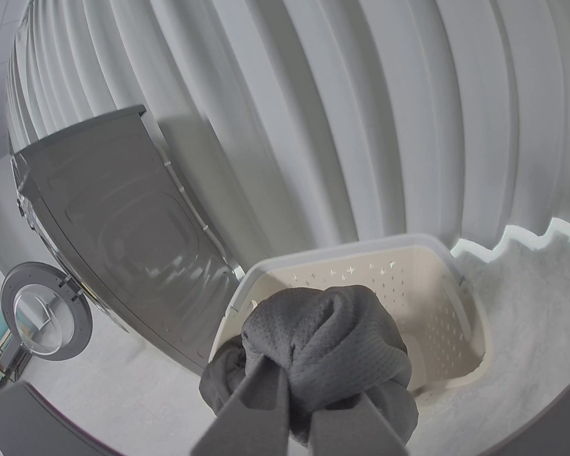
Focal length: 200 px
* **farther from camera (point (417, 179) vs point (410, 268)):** point (417, 179)
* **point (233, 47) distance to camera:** 48.2 centimeters
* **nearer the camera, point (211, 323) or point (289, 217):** point (211, 323)
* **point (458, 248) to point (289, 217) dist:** 67.5 centimeters
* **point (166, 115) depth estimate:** 59.4 centimeters
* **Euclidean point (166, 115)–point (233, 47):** 32.6 centimeters
